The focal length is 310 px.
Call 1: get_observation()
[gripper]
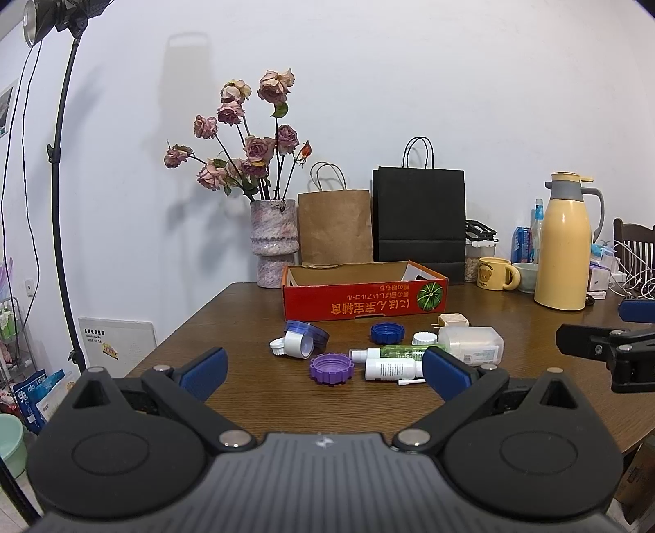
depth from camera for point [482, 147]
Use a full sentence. From where the picture was taken, point [482, 147] is about 850 millimeters away.
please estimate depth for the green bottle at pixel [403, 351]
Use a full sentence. The green bottle at pixel [403, 351] appears at a camera distance of 377 millimeters.
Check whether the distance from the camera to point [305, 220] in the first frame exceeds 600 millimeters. yes
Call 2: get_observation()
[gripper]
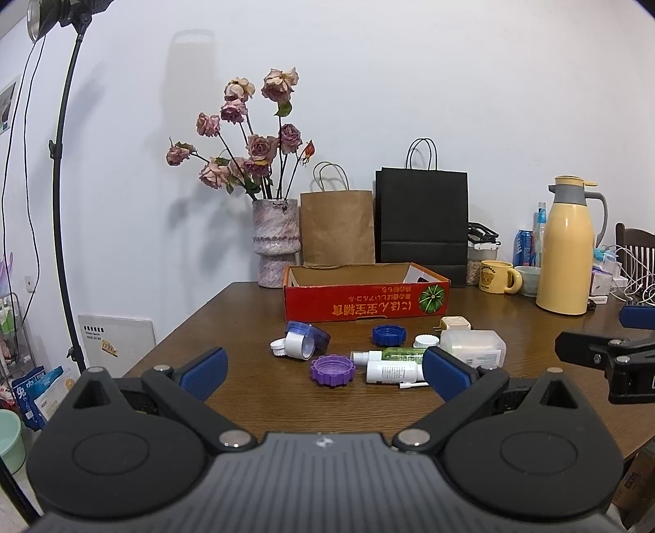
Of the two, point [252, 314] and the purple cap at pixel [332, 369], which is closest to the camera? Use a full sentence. In the depth comparison of point [252, 314] and the purple cap at pixel [332, 369], the closer one is the purple cap at pixel [332, 369].
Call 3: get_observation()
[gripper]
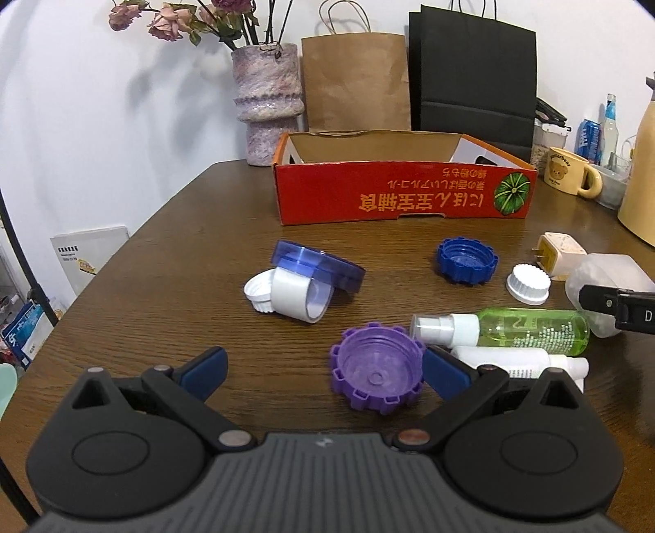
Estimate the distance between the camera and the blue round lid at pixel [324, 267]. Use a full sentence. The estimated depth of the blue round lid at pixel [324, 267] from the camera is 189 millimeters.
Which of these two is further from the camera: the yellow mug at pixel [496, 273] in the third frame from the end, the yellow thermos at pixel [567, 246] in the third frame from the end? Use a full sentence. Comparing the yellow mug at pixel [496, 273] in the third frame from the end with the yellow thermos at pixel [567, 246] in the third frame from the end, the object at greater depth is the yellow mug.
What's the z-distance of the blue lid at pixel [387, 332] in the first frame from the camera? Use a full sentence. The blue lid at pixel [387, 332] in the first frame lies at roughly 480 millimeters from the camera.
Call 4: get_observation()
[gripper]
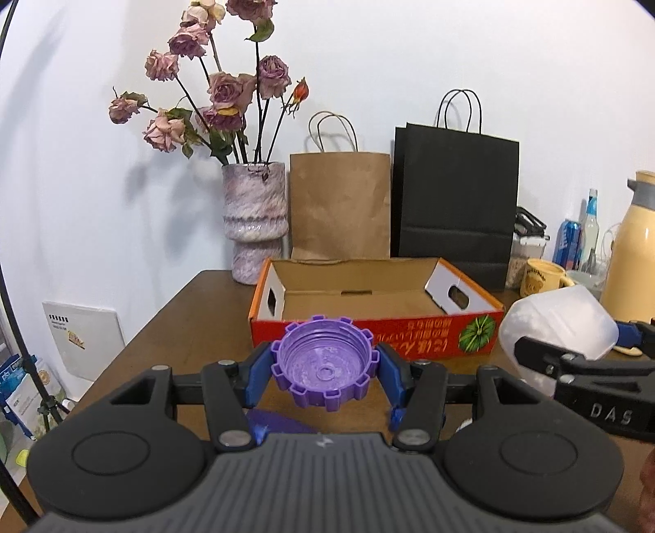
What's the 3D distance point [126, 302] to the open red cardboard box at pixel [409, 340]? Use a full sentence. As the crow flies, point [126, 302] to the open red cardboard box at pixel [409, 340] is 800 millimeters.
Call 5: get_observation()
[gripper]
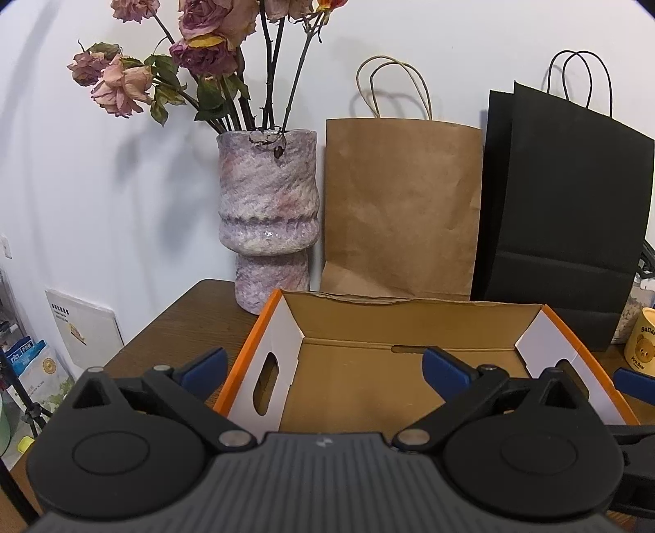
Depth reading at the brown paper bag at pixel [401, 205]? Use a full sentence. Seen from the camera, the brown paper bag at pixel [401, 205] lies at a depth of 360 millimeters.
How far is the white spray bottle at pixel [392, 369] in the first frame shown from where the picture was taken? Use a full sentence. The range from the camera to the white spray bottle at pixel [392, 369] in the first frame shown is 346 millimeters.
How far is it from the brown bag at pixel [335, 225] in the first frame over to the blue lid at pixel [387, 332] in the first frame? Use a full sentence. A string stretched from the brown bag at pixel [335, 225] in the first frame to the blue lid at pixel [387, 332] in the first frame would measure 435 millimeters.
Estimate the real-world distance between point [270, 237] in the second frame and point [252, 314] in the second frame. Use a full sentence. The vector from point [270, 237] in the second frame to point [252, 314] in the second frame has a length of 241 millimeters.
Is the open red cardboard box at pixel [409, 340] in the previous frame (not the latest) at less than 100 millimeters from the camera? no
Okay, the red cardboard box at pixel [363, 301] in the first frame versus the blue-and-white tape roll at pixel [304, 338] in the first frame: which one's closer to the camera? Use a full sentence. The nearer to the camera, of the red cardboard box at pixel [363, 301] in the first frame and the blue-and-white tape roll at pixel [304, 338] in the first frame, is the blue-and-white tape roll.
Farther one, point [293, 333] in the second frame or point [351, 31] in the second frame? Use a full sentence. Of point [293, 333] in the second frame and point [351, 31] in the second frame, the one farther from the camera is point [351, 31] in the second frame.
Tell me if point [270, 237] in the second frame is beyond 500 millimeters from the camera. yes
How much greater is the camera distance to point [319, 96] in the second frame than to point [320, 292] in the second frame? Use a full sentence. The depth of point [319, 96] in the second frame minus the depth of point [320, 292] in the second frame comes out to 271 millimeters.
